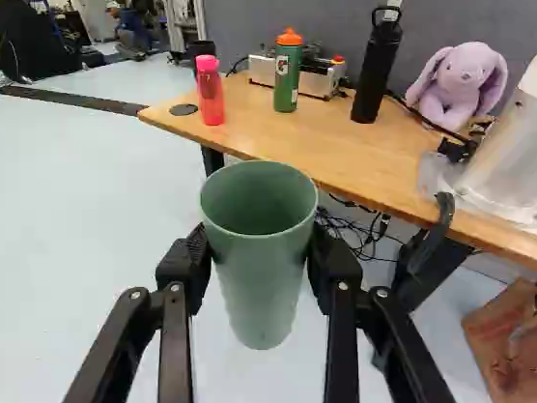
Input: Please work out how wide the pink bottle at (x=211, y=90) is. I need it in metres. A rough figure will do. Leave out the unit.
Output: 0.06
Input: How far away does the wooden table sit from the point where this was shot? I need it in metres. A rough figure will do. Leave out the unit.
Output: 0.54
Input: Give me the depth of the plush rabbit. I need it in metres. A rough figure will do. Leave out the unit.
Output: 0.55
